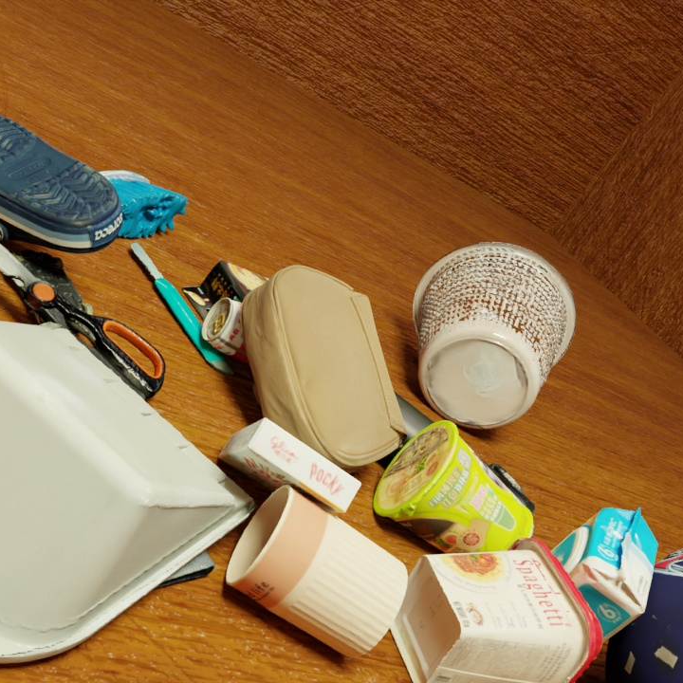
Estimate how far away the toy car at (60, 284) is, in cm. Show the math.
Opposite edges: (25, 249), (90, 311)
Physical size ≈ 8.1 cm
Size in pixels = √((90 - 25)² + (311 - 249)²) = 90 px
Focal length ≈ 870 px
Distance from the camera = focal length · physical size / size in pixels = 870 · 8.1 / 90 = 78.3 cm
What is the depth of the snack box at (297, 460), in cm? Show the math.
Opposite edges: (234, 433), (351, 503)
Physical size ≈ 10.7 cm
Size in pixels = √((351 - 234)² + (503 - 433)²) = 136 px
Distance from the camera = focal length · physical size / size in pixels = 870 · 10.7 / 136 = 68.4 cm
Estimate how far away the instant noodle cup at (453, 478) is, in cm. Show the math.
Opposite edges: (409, 439), (507, 549)
Physical size ≈ 14.1 cm
Size in pixels = √((507 - 409)² + (549 - 439)²) = 147 px
Distance from the camera = focal length · physical size / size in pixels = 870 · 14.1 / 147 = 83.4 cm
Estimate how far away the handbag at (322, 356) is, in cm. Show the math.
Opposite edges: (290, 265), (347, 470)
Physical size ≈ 20.5 cm
Size in pixels = √((347 - 290)² + (470 - 265)²) = 213 px
Distance from the camera = focal length · physical size / size in pixels = 870 · 20.5 / 213 = 83.7 cm
